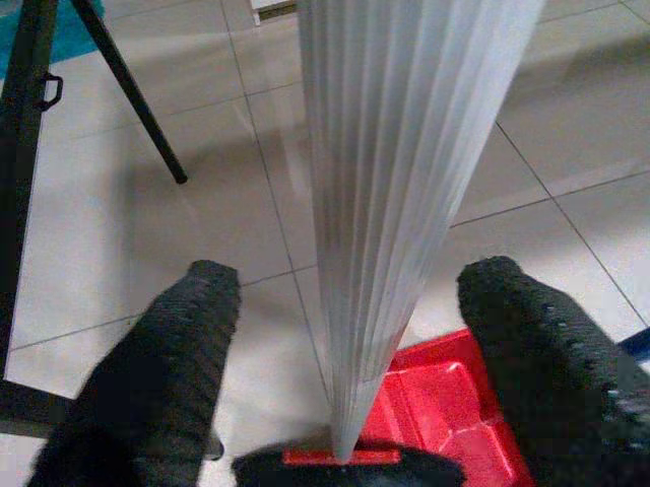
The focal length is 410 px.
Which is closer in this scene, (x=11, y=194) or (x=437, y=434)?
(x=11, y=194)

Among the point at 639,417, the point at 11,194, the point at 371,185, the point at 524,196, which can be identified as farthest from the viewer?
the point at 524,196

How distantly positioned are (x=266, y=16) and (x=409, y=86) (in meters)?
1.254

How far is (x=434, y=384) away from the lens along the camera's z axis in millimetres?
684

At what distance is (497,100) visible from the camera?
0.068m

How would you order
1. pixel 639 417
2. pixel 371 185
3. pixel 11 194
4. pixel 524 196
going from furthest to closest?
1. pixel 524 196
2. pixel 11 194
3. pixel 371 185
4. pixel 639 417

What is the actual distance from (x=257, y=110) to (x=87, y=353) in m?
0.640

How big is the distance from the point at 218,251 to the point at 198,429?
778mm

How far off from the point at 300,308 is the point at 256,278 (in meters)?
0.108

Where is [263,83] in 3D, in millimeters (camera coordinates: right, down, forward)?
(-157, -389, 1030)

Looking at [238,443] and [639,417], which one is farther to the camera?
[238,443]

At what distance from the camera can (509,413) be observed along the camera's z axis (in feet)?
0.242

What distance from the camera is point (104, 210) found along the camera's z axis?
879 mm

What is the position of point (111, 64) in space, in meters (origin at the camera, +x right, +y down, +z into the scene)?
(-0.364, -0.292, 0.687)

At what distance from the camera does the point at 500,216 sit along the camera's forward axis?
2.701 feet

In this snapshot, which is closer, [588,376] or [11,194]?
[588,376]

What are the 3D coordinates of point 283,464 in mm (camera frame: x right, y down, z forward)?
(-64, 351, 622)

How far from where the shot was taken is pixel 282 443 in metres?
0.649

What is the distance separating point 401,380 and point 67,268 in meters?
0.691

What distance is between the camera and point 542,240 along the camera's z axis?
792 millimetres

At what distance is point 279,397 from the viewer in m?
0.677

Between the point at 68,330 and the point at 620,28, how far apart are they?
4.695 feet

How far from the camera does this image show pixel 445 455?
632 millimetres
